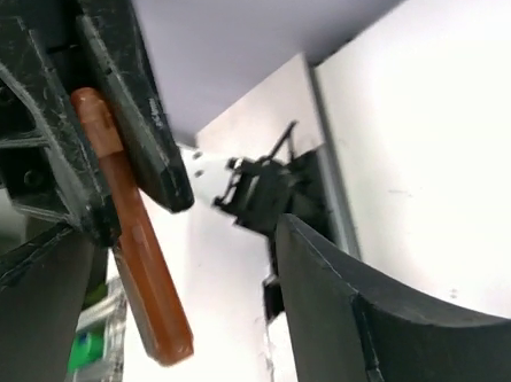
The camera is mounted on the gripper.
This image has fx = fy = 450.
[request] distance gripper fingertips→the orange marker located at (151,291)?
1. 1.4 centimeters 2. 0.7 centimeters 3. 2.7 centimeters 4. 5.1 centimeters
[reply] 3
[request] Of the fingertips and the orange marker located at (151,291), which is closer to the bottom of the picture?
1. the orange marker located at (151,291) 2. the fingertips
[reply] 1
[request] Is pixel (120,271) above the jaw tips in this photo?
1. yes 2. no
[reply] 2
